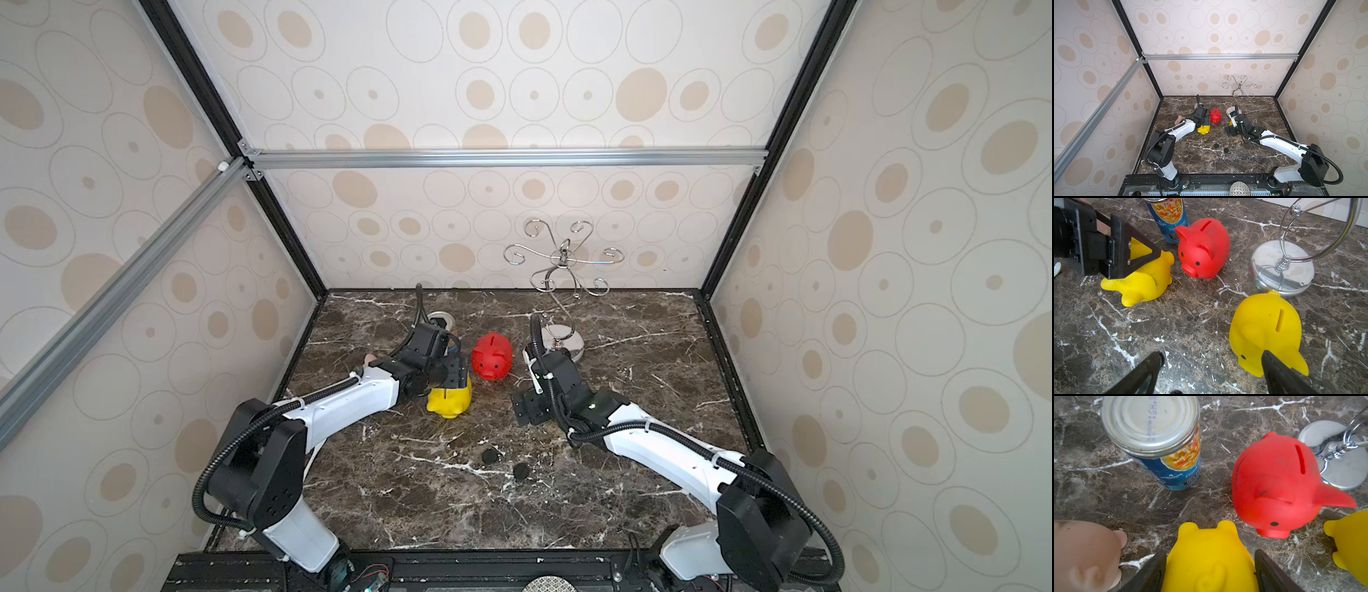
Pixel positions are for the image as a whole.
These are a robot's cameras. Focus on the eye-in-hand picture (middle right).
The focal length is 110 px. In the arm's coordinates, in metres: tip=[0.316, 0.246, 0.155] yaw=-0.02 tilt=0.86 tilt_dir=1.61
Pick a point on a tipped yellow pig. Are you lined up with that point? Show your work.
Tipped yellow pig: at (1144, 282)
Going straight down, the gripper lands at: (1215, 350)
Gap right in the image ≈ -0.127 m
Gap up in the image ≈ 0.105 m
Image right, in the arm's axes = (cos(yaw), sin(yaw)) = (cos(-0.02), sin(-0.02)) = (1.000, -0.020)
Image up, in the arm's axes = (-sin(yaw), cos(yaw)) = (0.020, 1.000)
Move = gap right · image right + gap up · image up = -0.127 · (1.000, -0.020) + 0.105 · (0.020, 1.000) = (-0.125, 0.108) m
New position = tip + move = (0.316, 0.246) + (-0.125, 0.108) = (0.191, 0.354) m
Distance to move = √((-0.125)² + 0.108²) = 0.165 m
Lined up (within 0.02 m)? 0.165 ≥ 0.02, so no
